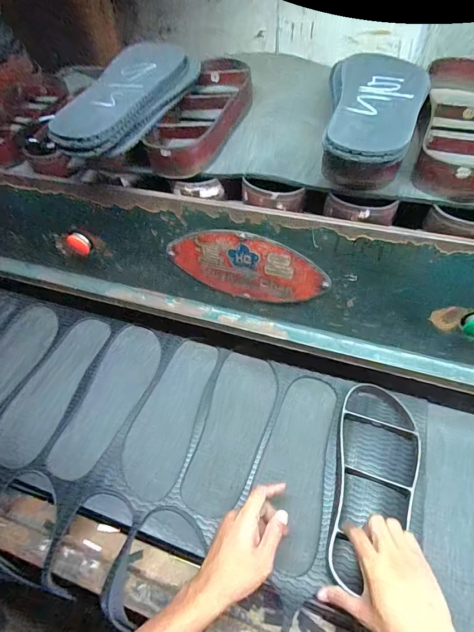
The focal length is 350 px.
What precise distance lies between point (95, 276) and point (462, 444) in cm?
67.3

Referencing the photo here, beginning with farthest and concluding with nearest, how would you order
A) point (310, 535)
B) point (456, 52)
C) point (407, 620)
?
point (456, 52) → point (310, 535) → point (407, 620)

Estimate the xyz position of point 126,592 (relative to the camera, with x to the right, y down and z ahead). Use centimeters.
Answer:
(-15.0, 37.3, 47.7)

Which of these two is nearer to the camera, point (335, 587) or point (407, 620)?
point (407, 620)

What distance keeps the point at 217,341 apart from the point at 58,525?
371 mm

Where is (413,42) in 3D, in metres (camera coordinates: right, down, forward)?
(0.588, -0.914, 1.179)

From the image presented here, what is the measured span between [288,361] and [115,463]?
33.1cm

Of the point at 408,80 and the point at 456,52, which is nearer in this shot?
the point at 408,80

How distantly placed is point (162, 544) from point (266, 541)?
6.20 inches

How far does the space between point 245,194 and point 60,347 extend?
0.489 m

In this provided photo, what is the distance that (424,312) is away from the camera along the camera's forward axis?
1.526 feet

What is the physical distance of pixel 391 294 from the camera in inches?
18.03

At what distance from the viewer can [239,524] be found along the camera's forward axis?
0.436m

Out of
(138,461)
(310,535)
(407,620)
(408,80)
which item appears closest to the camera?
(407,620)

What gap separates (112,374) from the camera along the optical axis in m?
0.652

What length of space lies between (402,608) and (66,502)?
0.452m

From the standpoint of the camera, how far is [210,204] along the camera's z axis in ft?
1.465

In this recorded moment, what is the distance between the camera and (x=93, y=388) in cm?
63.5

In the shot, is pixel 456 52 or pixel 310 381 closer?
pixel 310 381

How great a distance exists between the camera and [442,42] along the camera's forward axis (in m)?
1.158

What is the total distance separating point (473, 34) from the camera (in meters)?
1.122

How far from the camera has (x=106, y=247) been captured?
58.3 centimetres

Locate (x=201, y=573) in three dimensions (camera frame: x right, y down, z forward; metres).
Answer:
(-0.043, 0.310, 0.426)
